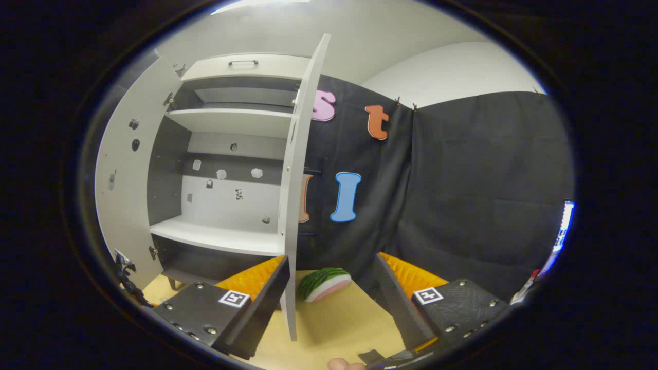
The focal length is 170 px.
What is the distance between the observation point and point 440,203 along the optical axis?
71.6 cm

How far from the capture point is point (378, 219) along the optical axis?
91.8 cm

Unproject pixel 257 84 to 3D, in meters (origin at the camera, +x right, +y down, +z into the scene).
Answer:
(-0.255, -0.418, 0.429)

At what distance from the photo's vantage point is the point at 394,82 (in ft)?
4.659

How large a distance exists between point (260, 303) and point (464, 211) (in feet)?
2.838

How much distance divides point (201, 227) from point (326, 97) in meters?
0.989

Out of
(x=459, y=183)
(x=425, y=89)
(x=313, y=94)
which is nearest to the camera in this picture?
(x=313, y=94)

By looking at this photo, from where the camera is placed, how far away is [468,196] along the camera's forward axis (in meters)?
0.579

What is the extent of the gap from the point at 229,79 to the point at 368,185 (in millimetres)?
890

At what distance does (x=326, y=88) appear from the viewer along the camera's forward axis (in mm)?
815

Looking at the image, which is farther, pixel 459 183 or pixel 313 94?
pixel 459 183

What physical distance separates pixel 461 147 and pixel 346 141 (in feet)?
2.123

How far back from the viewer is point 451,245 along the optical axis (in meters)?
0.601

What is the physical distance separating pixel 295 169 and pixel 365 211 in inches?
30.22

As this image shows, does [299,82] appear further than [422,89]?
No

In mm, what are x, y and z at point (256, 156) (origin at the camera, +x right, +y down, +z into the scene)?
(-308, -153, 639)

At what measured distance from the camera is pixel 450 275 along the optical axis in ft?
1.760

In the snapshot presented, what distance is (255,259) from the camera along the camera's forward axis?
24.81 inches

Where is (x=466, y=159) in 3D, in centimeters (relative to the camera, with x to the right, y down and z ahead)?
(70.2, -16.6, 60.5)

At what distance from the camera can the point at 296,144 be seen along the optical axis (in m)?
0.212

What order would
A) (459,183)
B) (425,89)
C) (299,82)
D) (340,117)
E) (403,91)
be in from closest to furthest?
(299,82) → (459,183) → (340,117) → (425,89) → (403,91)

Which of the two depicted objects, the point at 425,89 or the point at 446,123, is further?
the point at 425,89

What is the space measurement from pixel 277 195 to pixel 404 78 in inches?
73.32
